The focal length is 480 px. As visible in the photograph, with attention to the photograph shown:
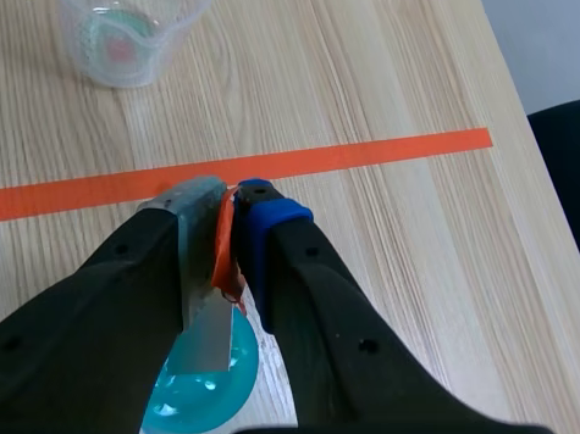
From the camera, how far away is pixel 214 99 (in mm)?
352

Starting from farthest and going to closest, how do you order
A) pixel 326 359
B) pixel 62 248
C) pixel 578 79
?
pixel 578 79 → pixel 62 248 → pixel 326 359

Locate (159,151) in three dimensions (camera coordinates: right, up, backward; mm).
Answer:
(-90, 45, -326)

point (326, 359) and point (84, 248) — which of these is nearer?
point (326, 359)

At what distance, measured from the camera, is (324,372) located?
2.71 inches

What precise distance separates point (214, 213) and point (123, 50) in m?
0.182

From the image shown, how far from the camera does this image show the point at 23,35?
306 mm

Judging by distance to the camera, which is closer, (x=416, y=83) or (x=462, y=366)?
(x=462, y=366)

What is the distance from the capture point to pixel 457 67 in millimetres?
469

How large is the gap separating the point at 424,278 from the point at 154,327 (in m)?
0.326

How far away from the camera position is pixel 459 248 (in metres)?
0.414

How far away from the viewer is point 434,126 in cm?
43.6

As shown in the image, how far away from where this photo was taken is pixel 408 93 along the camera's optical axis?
1.421 feet

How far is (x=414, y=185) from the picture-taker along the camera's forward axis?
0.410 m

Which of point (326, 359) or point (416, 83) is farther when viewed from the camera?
point (416, 83)

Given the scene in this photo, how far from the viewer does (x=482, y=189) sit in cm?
44.2

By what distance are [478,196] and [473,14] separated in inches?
8.27

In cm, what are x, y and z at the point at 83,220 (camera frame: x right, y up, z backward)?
(-12.9, -0.2, -29.6)

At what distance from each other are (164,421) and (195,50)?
0.256 m

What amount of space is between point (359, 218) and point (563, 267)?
0.742ft

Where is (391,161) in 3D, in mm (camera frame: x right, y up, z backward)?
(86, 47, -406)

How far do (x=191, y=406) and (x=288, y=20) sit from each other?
0.307 m

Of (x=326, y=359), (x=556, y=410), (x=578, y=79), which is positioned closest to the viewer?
(x=326, y=359)
